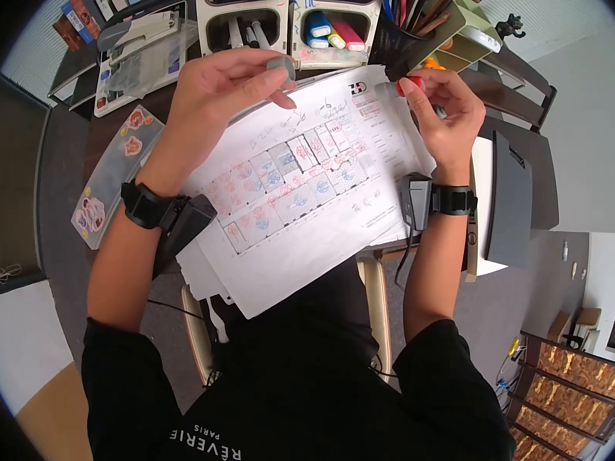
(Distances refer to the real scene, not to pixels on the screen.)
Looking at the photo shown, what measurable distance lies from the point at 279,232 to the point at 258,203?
0.040 metres

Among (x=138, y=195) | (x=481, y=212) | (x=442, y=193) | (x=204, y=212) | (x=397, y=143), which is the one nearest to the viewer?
(x=138, y=195)

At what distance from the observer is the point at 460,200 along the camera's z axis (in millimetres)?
238

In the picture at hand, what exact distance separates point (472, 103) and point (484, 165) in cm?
34.0

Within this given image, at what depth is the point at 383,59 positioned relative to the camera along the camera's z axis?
0.890ft

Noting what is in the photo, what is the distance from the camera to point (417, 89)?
0.191 meters

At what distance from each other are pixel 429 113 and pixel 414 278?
0.748 ft

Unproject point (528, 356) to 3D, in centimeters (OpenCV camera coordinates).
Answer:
(228.0, 134.2, 137.4)

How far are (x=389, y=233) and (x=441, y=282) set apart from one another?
106 millimetres

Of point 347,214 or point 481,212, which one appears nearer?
point 347,214

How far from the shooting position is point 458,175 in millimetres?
229

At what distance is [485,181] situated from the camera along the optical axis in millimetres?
408

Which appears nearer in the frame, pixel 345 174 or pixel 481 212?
pixel 345 174

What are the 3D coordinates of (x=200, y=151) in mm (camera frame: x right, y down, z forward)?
(-95, -69, 186)

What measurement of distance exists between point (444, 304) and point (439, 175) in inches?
7.31

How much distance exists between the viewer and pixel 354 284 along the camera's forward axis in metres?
0.547

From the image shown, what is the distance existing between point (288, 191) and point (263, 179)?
1.23 inches

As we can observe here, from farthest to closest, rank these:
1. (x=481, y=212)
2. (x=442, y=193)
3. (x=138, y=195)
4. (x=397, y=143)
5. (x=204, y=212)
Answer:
(x=481, y=212) → (x=397, y=143) → (x=442, y=193) → (x=204, y=212) → (x=138, y=195)

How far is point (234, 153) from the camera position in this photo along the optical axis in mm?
251

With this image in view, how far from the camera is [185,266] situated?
255mm

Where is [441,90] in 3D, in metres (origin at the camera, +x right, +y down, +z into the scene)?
(0.152, -0.164, 0.207)

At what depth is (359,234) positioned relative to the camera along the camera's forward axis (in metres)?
0.281

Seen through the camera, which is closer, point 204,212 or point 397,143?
point 204,212
